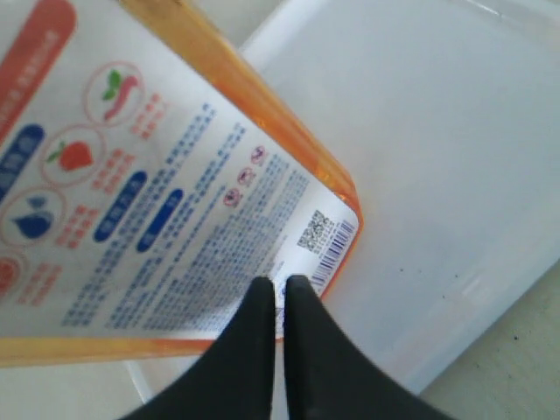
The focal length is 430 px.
Query: i need the depth for the tray at (x=456, y=148)
In millimeters, please. Just the number.
Result: 187
Query: Camera distance of pixel (x=220, y=393)? In millimeters, please. Just the number.
Result: 65
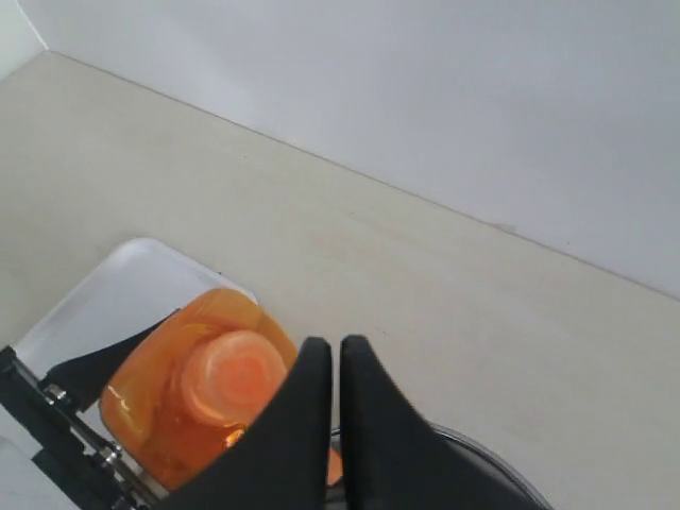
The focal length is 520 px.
Query: i need the depth for the tray at (x=118, y=299)
In millimeters, please. Just the number.
Result: 531
Query: Camera distance of pixel (x=556, y=157)? In millimeters, please. Just the number.
Result: 410
